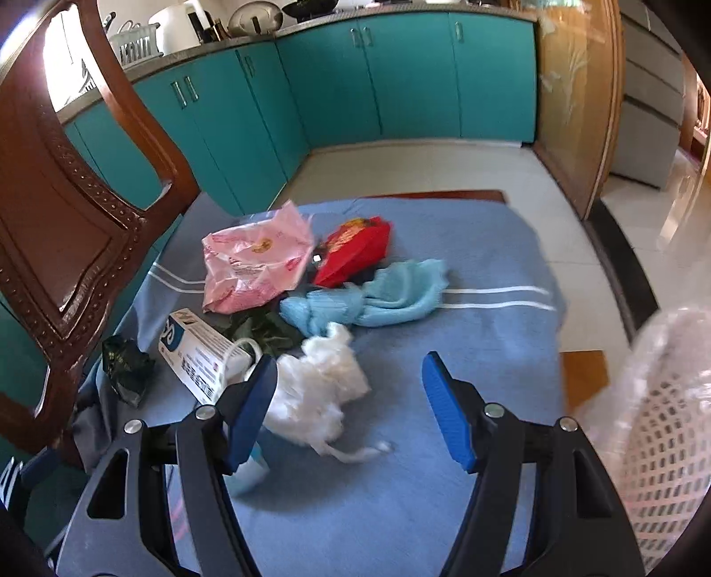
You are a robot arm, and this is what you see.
sensor-to-spot at pixel [372, 189] distance: 43.7 inches
farther from camera (the spot at pixel [458, 138] vs the spot at pixel [161, 177]): the spot at pixel [458, 138]
camera range to the spot at pixel [313, 293]: 7.5 inches
more remote of the spot at pixel [448, 491] and the spot at pixel [562, 251]: the spot at pixel [562, 251]
viewer distance to the spot at pixel [472, 365]: 6.3 inches
line length the spot at pixel [448, 491] to the spot at pixel [458, 138]: 60.1 inches
Euclidean distance the spot at pixel [372, 189] to the spot at pixel [562, 251]: 31.3 inches
